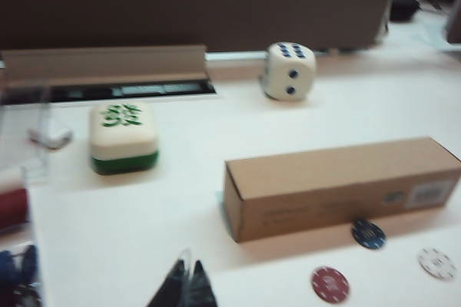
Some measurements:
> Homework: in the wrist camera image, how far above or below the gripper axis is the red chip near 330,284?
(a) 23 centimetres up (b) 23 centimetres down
b
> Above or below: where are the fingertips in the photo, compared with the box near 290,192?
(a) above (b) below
b
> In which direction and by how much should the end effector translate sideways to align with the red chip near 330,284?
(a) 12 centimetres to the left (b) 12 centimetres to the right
b
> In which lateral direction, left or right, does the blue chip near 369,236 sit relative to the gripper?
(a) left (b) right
b
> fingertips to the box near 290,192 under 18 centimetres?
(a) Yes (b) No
b
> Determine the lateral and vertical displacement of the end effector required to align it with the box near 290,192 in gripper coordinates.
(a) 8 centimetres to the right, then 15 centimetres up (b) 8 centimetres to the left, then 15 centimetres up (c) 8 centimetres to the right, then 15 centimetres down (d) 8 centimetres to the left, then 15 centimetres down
c
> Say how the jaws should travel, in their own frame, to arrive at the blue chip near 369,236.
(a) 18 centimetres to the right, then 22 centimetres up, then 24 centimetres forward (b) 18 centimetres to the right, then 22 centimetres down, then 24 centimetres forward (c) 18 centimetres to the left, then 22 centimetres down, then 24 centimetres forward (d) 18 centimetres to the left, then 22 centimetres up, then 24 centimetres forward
b
